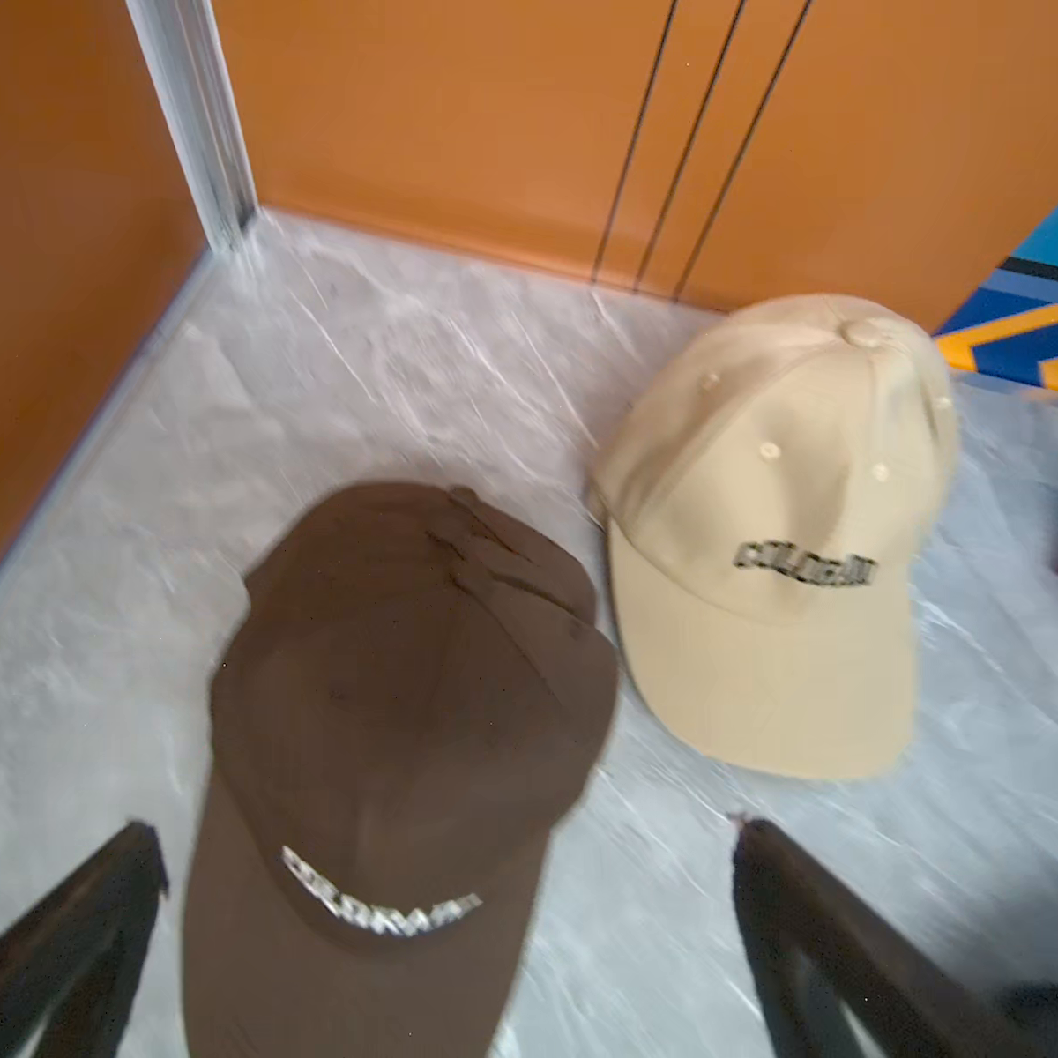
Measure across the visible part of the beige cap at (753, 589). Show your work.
Physical size ≈ 23.3 cm
Opposite edges: (725, 760), (804, 295)
Apparent size = √((804 - 725)² + (760 - 295)²) = 472 px
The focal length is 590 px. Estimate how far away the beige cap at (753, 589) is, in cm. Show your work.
Depth = focal length · physical size / apparent size = 590 · 23.3 / 472 = 29.1 cm
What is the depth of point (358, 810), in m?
0.20
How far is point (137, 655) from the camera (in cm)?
34.6
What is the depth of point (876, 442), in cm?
28.4
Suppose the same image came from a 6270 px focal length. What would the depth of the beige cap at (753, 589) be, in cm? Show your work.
Depth = focal length · physical size / apparent size = 6270 · 23.3 / 472 = 309.5 cm
